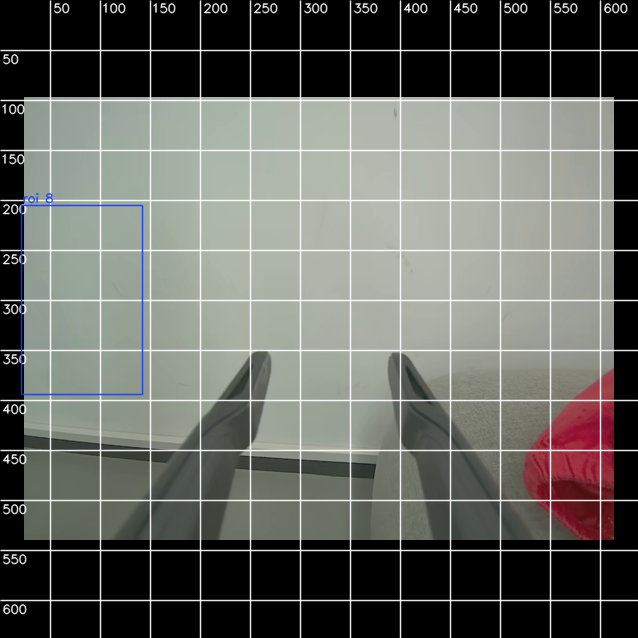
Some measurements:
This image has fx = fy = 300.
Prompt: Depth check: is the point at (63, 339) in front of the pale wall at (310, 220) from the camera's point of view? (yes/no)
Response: No

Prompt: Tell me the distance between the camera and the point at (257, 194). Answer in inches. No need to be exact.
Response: 15

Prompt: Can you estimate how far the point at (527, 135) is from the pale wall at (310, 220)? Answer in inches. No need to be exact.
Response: 11

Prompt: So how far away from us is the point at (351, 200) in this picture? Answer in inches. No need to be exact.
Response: 14

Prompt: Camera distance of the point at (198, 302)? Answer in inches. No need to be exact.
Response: 17

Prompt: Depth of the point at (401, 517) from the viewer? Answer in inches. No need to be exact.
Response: 9

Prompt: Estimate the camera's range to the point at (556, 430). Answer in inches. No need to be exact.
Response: 6

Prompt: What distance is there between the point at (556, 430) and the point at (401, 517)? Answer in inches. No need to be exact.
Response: 6

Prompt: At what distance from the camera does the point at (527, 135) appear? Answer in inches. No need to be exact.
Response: 13

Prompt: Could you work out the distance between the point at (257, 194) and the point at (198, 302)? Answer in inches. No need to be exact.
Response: 7

